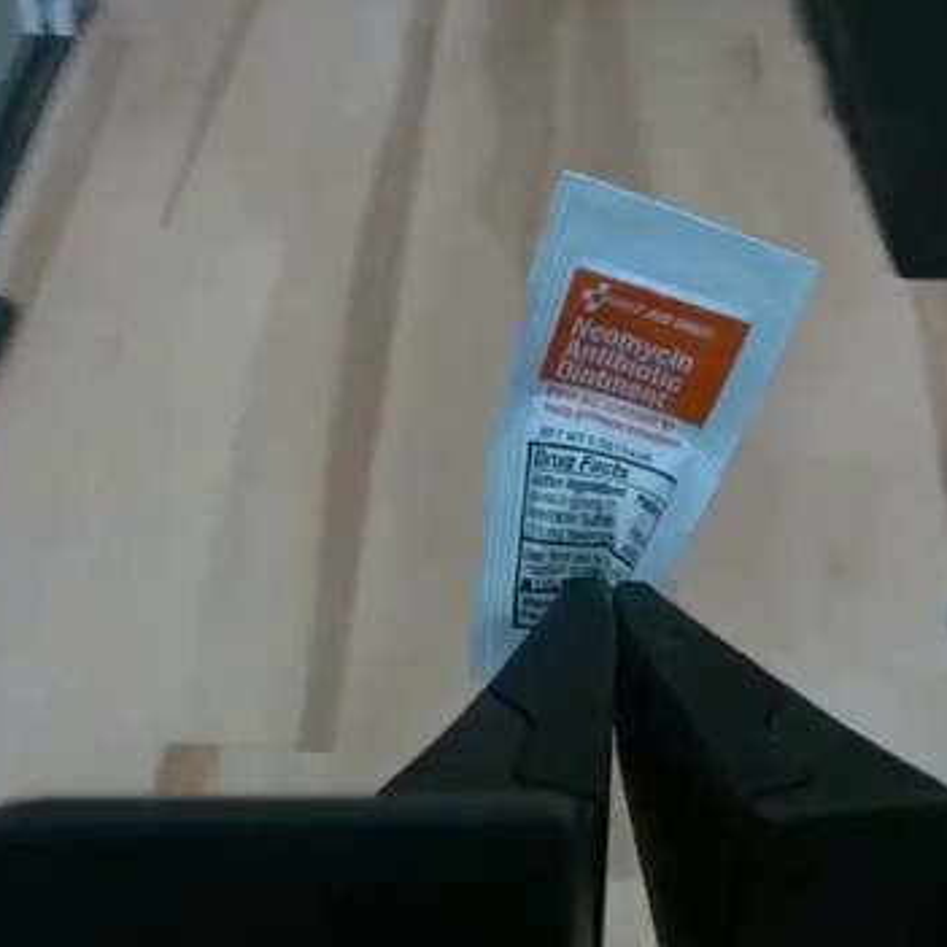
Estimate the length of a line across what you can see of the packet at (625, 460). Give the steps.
Actual size ~ 2.9 cm
Edges: (501, 415), (717, 493)
Apparent size = sqrt((717 - 501)**2 + (493 - 415)**2) = 230 px
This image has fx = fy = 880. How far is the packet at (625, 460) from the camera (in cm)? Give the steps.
Depth = focal length * actual size / apparent size = 880 * 2.9 / 230 = 11.1 cm
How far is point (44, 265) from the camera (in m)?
0.304
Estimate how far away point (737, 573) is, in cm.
25.9
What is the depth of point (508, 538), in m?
0.111
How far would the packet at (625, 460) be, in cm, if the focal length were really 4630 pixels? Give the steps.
Depth = focal length * actual size / apparent size = 4630 * 2.9 / 230 = 58.4 cm
